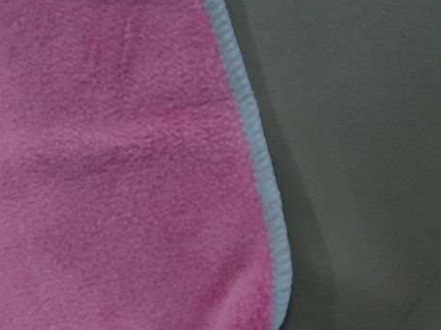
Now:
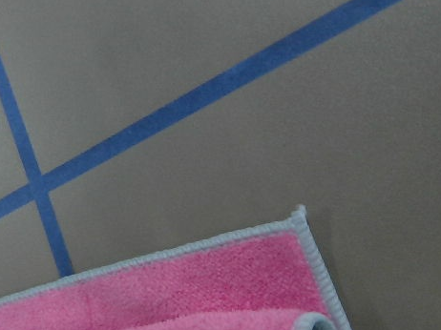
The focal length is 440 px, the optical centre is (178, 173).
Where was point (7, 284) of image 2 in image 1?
out of view
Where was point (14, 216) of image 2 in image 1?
out of view
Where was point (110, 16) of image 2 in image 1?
out of view
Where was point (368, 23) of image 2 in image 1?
out of view
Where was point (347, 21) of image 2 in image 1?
out of view
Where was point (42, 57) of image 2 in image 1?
out of view
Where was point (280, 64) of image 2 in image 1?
out of view
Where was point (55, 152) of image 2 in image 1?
out of view
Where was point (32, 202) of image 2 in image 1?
out of view
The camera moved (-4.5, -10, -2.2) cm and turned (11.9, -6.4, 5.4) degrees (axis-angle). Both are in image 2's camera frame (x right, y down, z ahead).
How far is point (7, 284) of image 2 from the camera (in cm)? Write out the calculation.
Same point in image 1: out of view, so can't triangulate
Depth ≈ 25.0 cm
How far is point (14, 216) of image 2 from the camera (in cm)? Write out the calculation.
Same point in image 1: out of view, so can't triangulate
Depth ≈ 24.8 cm
